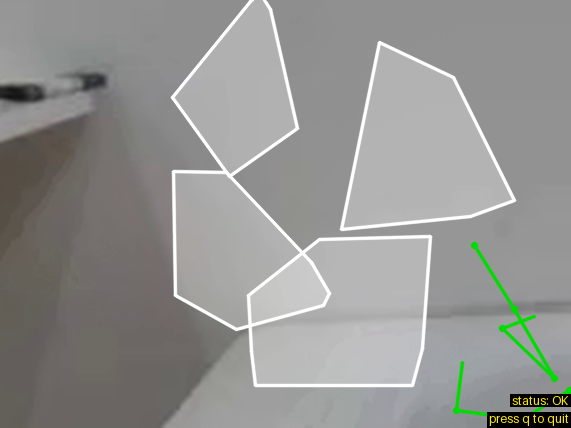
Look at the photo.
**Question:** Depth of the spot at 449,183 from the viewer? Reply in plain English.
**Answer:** The range from the camera to the spot at 449,183 is 674 millimeters.

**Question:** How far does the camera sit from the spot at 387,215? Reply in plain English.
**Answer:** The range from the camera to the spot at 387,215 is 697 millimeters.

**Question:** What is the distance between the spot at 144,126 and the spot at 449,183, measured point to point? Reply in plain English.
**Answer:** The vector from the spot at 144,126 to the spot at 449,183 has a length of 251 millimeters.

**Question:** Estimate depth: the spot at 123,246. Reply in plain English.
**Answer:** The spot at 123,246 sits 775 millimeters from the camera.

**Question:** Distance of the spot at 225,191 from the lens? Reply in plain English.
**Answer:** Relative to the camera, the spot at 225,191 sits at a depth of 734 millimeters.

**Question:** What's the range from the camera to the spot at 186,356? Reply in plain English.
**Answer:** In camera coordinates, the spot at 186,356 has a depth of 790 millimeters.

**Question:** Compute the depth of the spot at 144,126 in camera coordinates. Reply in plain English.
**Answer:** The spot at 144,126 appears at a camera distance of 739 millimeters.

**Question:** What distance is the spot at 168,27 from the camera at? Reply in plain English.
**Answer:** The spot at 168,27 has a depth from the camera of 710 millimeters.

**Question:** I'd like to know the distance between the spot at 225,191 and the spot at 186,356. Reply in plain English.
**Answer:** The real-world distance between the spot at 225,191 and the spot at 186,356 is approximately 160 millimeters.

